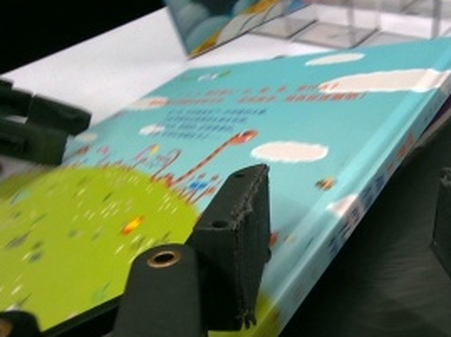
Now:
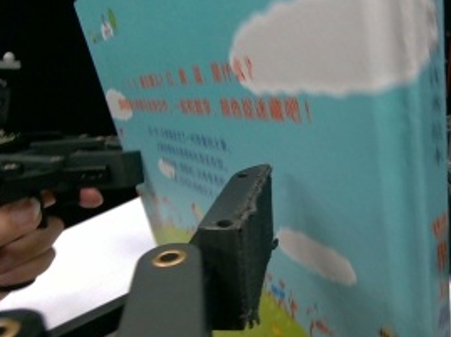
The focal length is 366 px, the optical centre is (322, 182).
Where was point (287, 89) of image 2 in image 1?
moved
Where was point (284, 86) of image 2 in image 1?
moved
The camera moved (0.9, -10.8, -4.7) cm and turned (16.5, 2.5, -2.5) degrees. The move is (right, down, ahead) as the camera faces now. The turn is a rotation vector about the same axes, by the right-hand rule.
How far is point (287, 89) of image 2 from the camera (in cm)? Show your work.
In image 1: it moved, so can't triangulate
Depth by eye ≈ 9.0 cm
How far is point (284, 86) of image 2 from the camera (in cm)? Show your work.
In image 1: it moved, so can't triangulate
Depth by eye ≈ 9.1 cm
